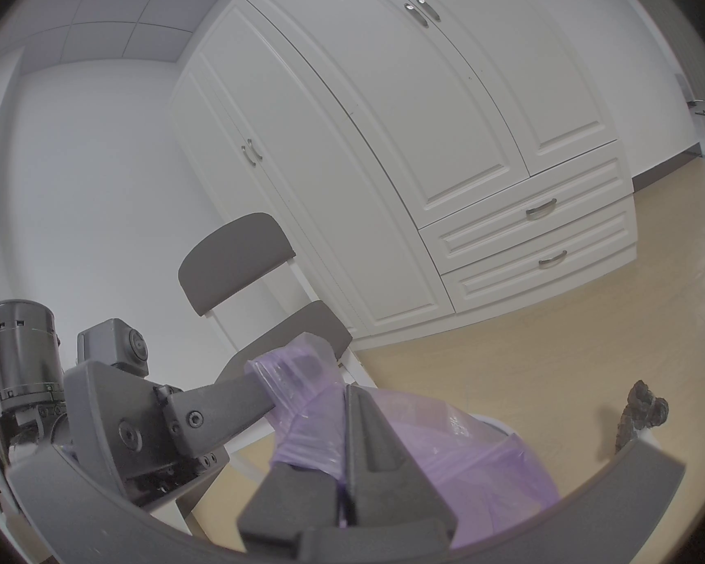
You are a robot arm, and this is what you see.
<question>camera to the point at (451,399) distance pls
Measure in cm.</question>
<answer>56.7</answer>
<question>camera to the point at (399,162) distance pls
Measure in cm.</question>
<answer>60.3</answer>
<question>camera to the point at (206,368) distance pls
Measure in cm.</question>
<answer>84.8</answer>
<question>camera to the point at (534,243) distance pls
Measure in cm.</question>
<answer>56.1</answer>
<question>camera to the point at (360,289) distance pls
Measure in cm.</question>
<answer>88.3</answer>
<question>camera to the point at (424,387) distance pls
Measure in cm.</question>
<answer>66.8</answer>
